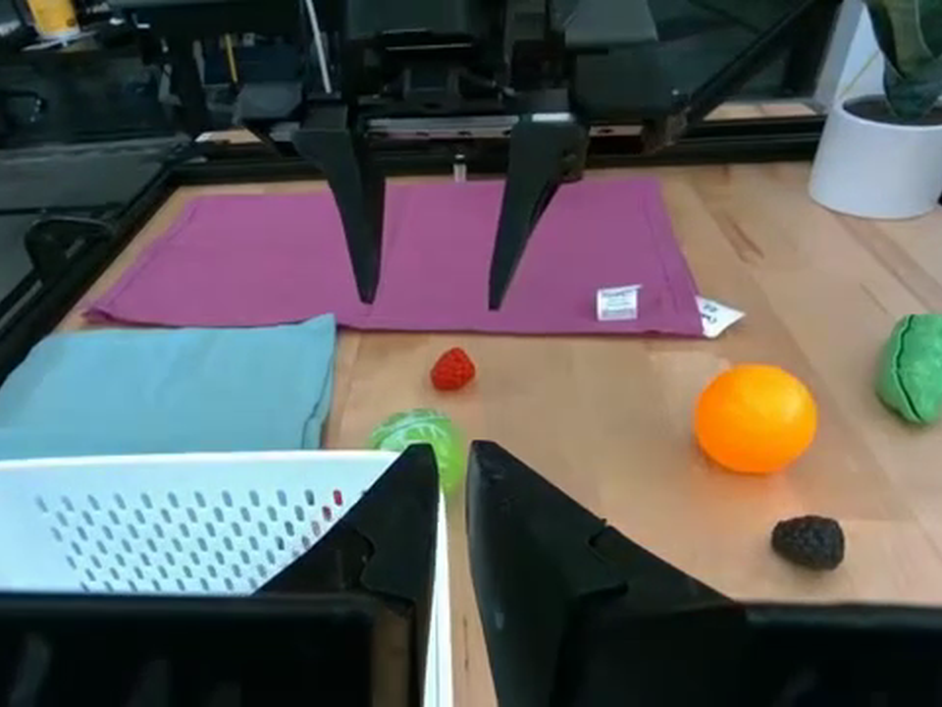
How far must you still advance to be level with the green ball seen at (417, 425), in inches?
approx. 7.3 inches
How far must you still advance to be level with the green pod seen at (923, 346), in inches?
approx. 9.2 inches
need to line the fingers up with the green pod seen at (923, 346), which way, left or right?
right
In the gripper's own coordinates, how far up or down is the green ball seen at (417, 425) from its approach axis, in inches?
down 3.2 inches
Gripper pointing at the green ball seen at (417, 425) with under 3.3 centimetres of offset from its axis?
no
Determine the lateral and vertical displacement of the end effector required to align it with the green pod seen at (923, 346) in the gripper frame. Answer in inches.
right 11.1 inches and down 2.2 inches
